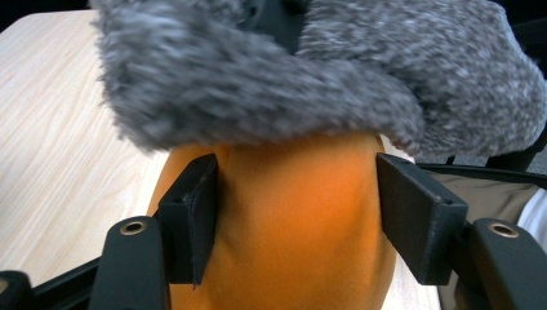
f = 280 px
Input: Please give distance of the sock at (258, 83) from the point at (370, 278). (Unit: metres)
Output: Roughly 0.068m
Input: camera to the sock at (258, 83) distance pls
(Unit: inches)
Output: Roughly 3.0in
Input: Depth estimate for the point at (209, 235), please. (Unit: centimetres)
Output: Roughly 8.4cm
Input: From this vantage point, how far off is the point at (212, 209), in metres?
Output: Roughly 0.086m
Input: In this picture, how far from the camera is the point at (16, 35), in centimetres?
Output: Roughly 44.3cm
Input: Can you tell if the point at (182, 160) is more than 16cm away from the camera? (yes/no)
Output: No
